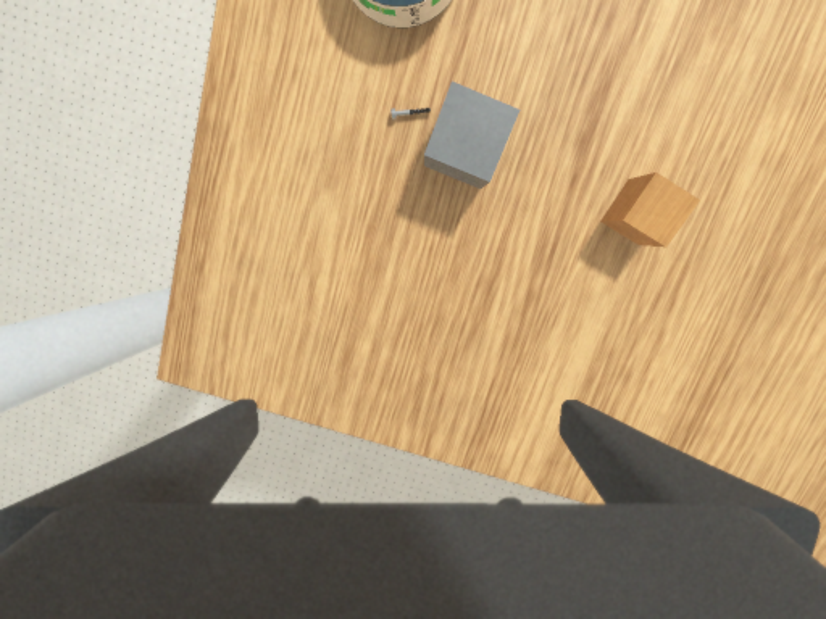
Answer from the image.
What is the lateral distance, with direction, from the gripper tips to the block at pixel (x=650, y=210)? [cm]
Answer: Right: 15.9 cm.
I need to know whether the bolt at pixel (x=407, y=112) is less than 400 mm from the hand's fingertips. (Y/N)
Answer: Y.
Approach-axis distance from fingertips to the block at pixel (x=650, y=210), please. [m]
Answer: 0.148 m.
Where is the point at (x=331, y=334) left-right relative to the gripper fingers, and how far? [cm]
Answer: Left: 6.5 cm.
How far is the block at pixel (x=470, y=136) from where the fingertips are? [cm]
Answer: 18.7 cm.
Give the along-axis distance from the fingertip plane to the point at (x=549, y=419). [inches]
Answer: 7.1 in.
